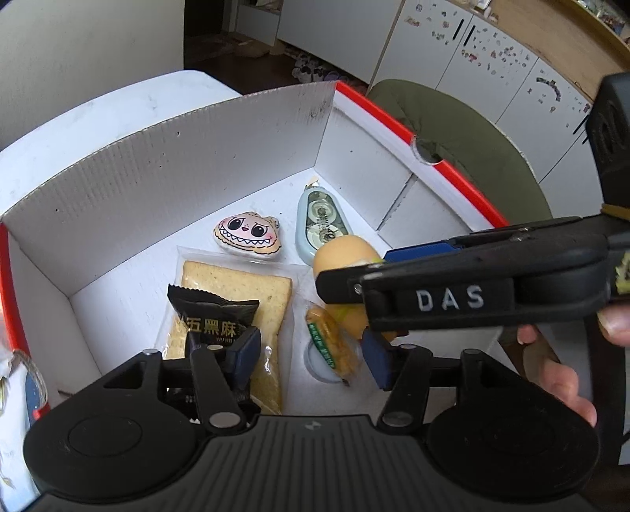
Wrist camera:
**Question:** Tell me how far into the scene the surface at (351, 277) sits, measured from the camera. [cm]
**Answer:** Approximately 14 centimetres

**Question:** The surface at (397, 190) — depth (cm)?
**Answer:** Approximately 23 centimetres

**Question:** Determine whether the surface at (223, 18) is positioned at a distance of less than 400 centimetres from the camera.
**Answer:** Yes

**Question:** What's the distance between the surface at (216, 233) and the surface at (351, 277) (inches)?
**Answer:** Approximately 5 inches

